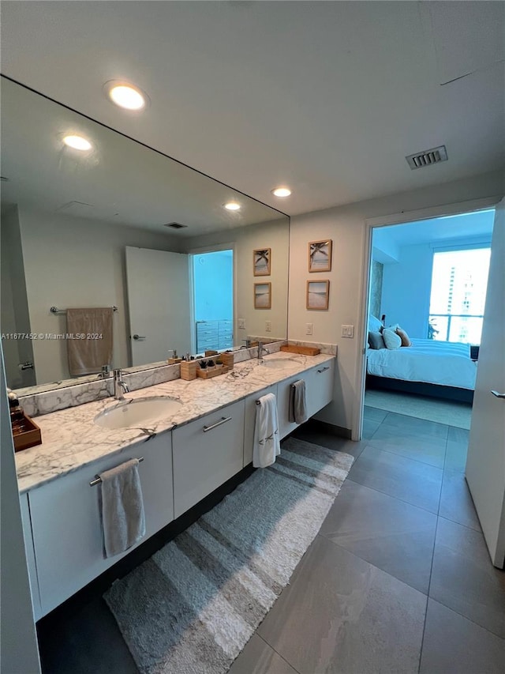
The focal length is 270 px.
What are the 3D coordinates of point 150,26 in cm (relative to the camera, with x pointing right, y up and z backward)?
(-33, 102, -88)

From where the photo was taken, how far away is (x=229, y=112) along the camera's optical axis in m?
1.29

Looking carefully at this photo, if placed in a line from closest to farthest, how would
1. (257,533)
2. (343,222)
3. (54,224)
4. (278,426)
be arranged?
(54,224)
(257,533)
(278,426)
(343,222)

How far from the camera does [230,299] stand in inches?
102

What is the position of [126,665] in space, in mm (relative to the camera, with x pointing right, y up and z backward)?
(-490, -1277, -1046)

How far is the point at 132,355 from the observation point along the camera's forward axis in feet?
5.80

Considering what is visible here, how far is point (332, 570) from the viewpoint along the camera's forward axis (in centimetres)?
144

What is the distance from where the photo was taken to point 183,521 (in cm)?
175

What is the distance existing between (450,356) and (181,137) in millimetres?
4102

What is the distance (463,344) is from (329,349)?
333 centimetres

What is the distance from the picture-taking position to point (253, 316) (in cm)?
281

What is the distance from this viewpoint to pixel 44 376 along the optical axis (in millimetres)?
1385

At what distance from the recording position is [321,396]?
264cm

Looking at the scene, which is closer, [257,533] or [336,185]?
[257,533]

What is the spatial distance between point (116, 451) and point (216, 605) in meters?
0.92

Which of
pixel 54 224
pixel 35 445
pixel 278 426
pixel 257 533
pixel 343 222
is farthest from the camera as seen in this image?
pixel 343 222

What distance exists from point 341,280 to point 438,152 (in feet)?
3.91

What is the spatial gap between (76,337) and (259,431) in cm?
122

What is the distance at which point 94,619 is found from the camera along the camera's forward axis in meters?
1.20

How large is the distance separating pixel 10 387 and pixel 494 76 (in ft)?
8.18

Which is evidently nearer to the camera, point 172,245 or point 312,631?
point 312,631

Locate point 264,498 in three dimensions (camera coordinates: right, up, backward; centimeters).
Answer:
(9, -116, -193)

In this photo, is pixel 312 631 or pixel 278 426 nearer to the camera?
pixel 312 631
